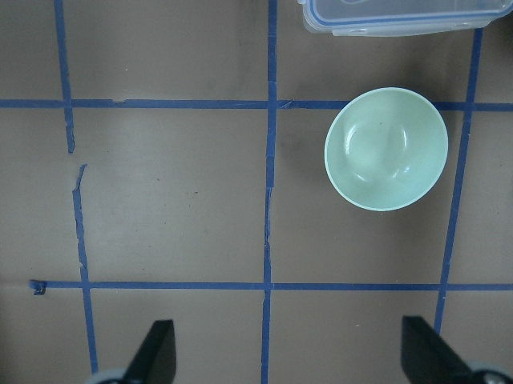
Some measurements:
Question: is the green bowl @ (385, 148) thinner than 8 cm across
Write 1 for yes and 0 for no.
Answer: 0

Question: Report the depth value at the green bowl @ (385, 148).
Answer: roughly 45.9 cm

